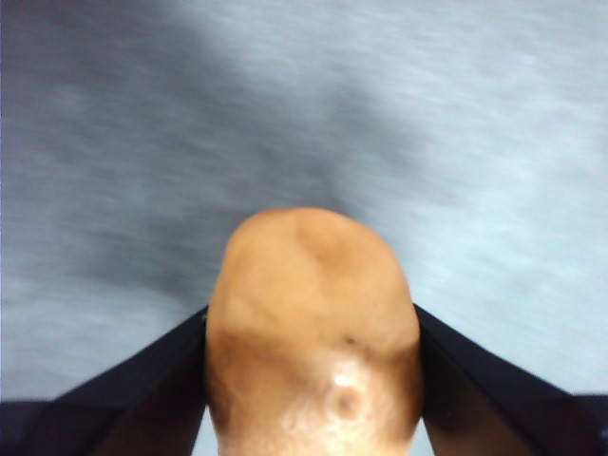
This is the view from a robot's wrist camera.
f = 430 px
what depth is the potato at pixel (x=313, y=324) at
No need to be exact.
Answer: 9 cm
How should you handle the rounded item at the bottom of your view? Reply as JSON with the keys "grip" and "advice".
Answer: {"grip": "gentle but secure", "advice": "Close on both sides evenly, avoid squeezing hard enough to mark it, and lower it slowly so it doesn't roll."}
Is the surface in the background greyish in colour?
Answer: Yes, the background surface is greyish.
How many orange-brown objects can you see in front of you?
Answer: Just one.
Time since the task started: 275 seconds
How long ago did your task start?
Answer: The task started 275 seconds ago.
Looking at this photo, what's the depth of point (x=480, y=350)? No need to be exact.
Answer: 10 cm
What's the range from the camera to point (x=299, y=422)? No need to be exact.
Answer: 8 cm
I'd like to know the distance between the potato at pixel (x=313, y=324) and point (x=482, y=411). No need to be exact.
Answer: 4 cm
